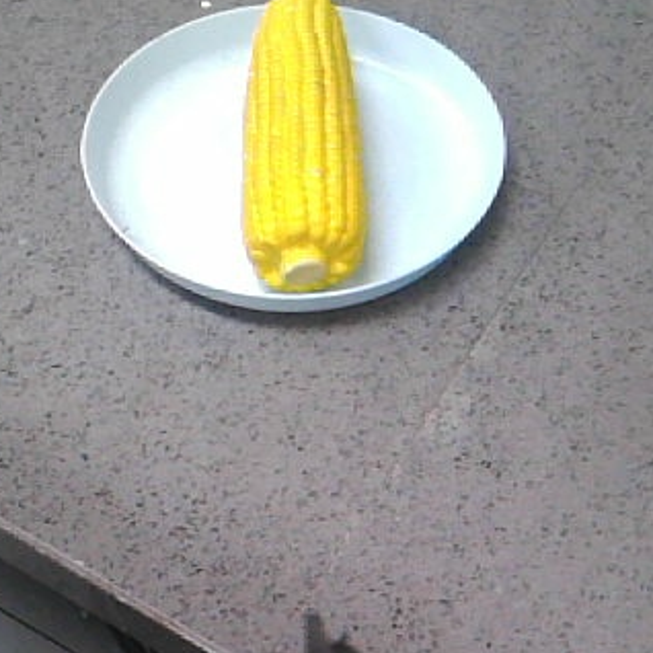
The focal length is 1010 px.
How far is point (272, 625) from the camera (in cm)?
34.4
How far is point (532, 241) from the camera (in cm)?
43.7
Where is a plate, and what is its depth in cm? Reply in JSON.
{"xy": [163, 132], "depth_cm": 46.9}
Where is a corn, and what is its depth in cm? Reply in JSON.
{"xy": [304, 189], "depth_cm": 38.6}
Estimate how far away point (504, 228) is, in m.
0.442
